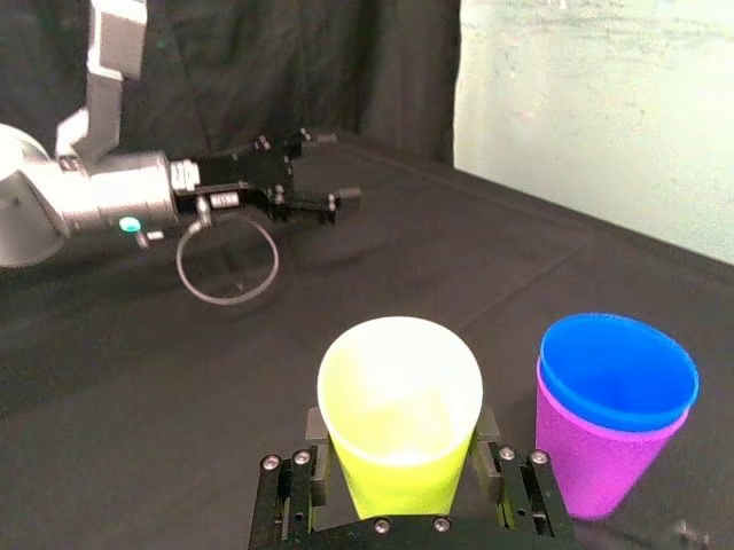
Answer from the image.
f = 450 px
Q: what is distance of the purple cup seen at (591,457) to the camera
Round it.
A: Approximately 0.20 m.
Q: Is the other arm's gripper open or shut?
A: It is open.
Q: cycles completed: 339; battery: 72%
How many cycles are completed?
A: 339 cycles have been completed.
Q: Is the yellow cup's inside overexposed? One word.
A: Yes
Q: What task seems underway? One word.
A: Stacking
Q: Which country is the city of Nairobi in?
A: Nairobi is in Kenya.
Q: Compare the depth of pixel (469,199) and pixel (283,72); which is closer to the camera?
A: Pixel (469,199).
Q: If you stretched a string from the purple cup seen at (591,457) straight to pixel (432,222), how long would it be? Round it.
A: Approximately 0.35 m.
